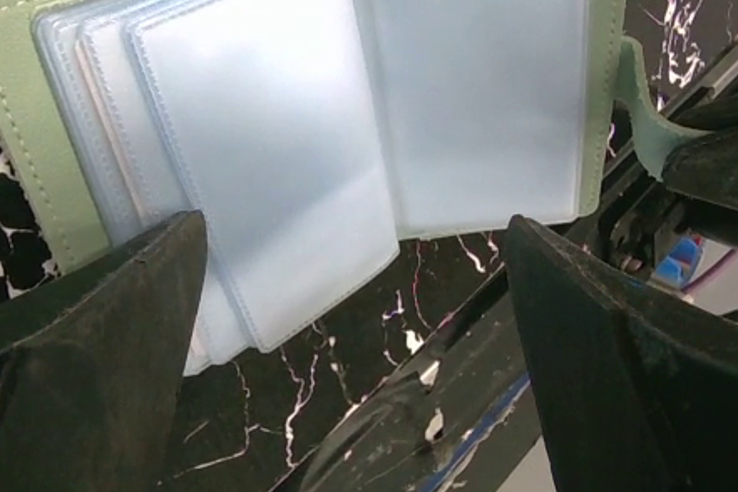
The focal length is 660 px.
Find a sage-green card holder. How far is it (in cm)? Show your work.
Location: (462, 14)
Edges: (29, 198), (619, 33)
Apparent size = sqrt((619 - 29)^2 + (198 - 33)^2) = 613 px
Real size: about 14.2 cm
Distance from the camera = focal length * real size / apparent size = 660 * 14.2 / 613 = 15.3 cm
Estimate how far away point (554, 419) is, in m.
0.113
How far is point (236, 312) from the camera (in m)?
0.167
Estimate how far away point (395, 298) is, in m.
0.233
